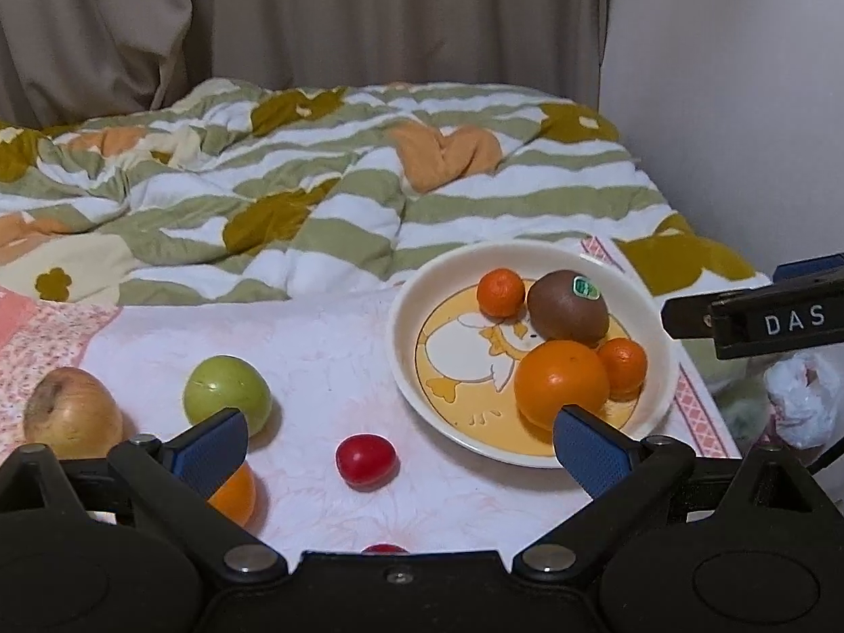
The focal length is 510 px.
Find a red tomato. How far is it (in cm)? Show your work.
Location: (366, 458)
Edge pixels: (337, 469), (394, 450)
Size in the image = √((394 − 337)² + (469 − 450)²) = 60 px
True size ≈ 3.5 cm
Distance = focal length × true size ÷ size in the image = 510 × 3.5 ÷ 60 = 29.8 cm
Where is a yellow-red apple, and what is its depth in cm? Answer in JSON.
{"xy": [72, 412], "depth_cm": 25.4}
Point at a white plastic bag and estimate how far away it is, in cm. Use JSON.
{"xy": [800, 395], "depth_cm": 60.0}
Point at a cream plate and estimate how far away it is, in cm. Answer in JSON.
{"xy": [406, 300], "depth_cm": 35.4}
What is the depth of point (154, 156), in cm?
95.6
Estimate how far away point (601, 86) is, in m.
1.24
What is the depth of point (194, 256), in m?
0.74
